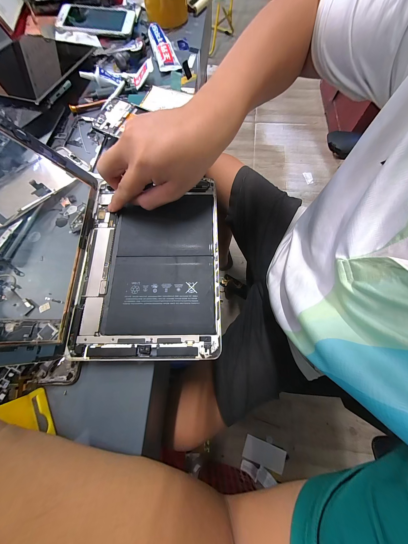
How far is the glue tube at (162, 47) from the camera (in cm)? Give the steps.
Edge pixels: (150, 23), (172, 71)
Physical size ≈ 10.4 cm
Size in pixels = √((172 - 150)² + (71 - 23)²) = 53 px
Focal length ≈ 190 px
Depth = focal length · physical size / size in pixels = 190 · 10.4 / 53 = 37.3 cm
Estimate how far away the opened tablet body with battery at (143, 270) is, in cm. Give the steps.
Edge pixels: (100, 183), (100, 360)
Physical size ≈ 22.2 cm
Size in pixels = 360 - 183 = 177 px
Depth = focal length · physical size / size in pixels = 190 · 22.2 / 177 = 23.8 cm
